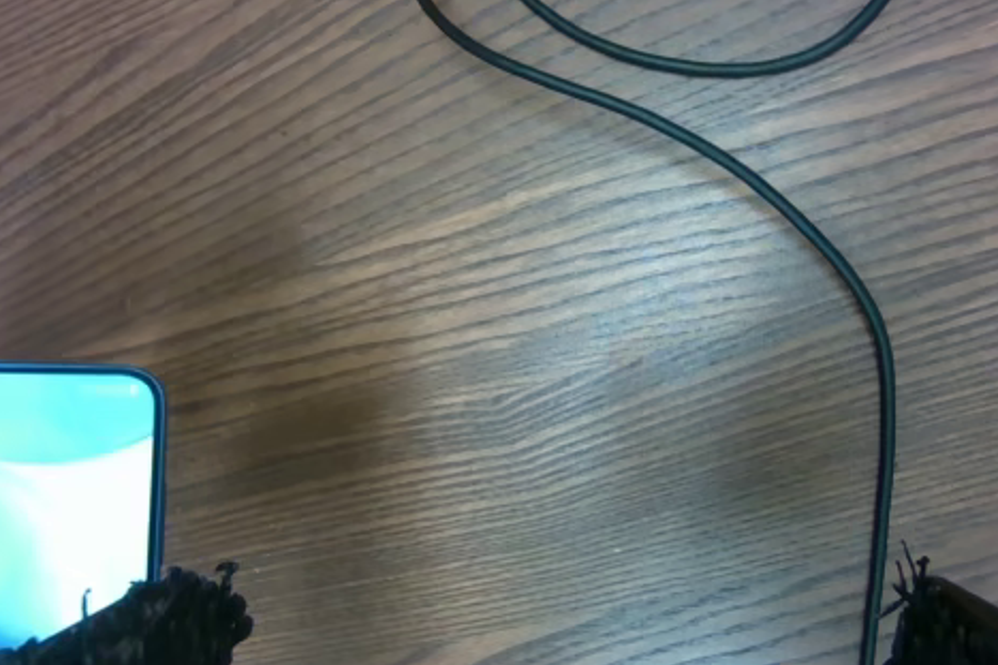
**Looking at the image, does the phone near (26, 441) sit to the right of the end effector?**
nope

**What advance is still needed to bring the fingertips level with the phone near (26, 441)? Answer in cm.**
roughly 6.4 cm

